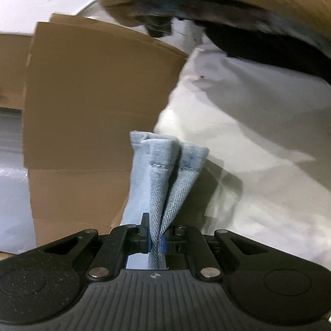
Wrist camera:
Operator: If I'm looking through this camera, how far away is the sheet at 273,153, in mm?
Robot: 117 millimeters
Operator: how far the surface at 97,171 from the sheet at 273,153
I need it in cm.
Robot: 29.6 centimeters
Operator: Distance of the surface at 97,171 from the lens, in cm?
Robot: 33.6 centimeters
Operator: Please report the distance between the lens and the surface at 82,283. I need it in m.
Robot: 0.047 meters
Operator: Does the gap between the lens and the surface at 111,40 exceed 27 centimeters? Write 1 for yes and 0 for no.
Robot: 0
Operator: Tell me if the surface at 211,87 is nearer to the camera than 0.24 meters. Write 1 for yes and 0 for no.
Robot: 1
